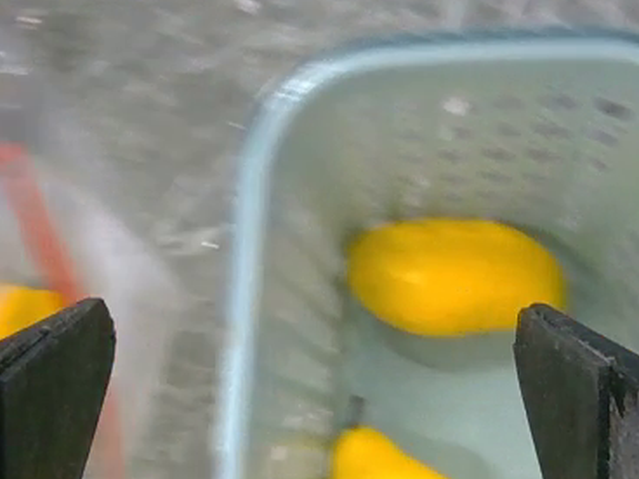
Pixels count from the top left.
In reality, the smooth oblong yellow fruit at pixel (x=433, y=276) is 6.4 cm wide.
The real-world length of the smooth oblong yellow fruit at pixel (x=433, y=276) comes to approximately 11.8 cm.
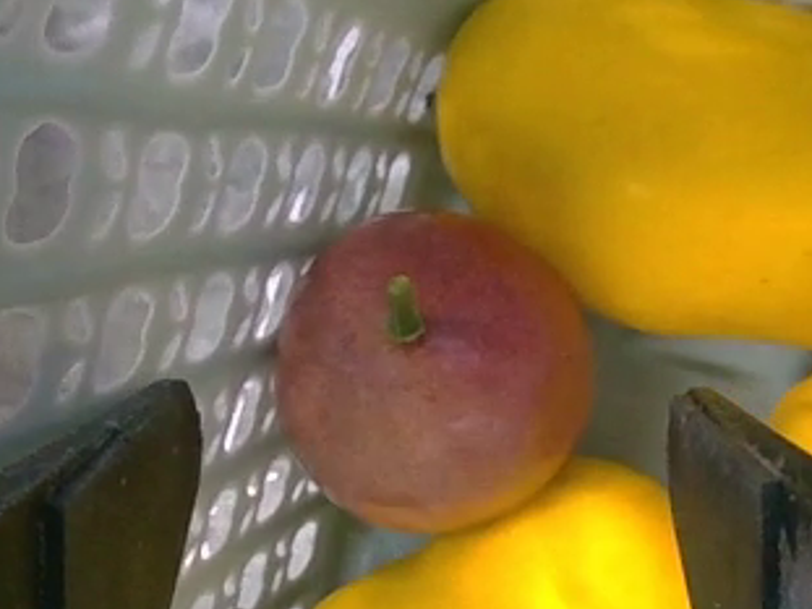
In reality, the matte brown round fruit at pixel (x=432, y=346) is 5.6 cm wide.
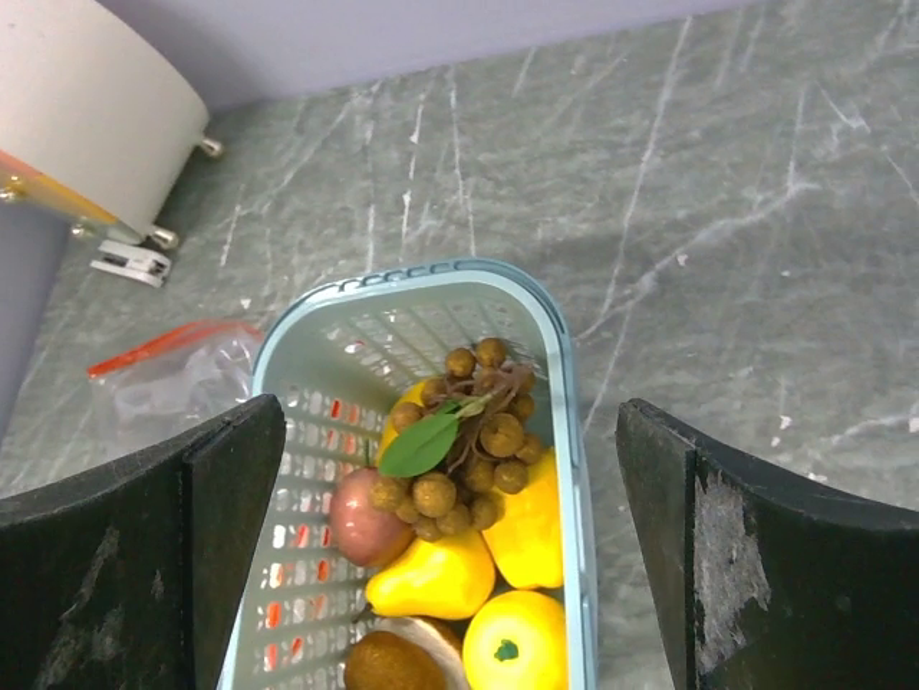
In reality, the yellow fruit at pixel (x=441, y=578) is 4.9 cm wide.
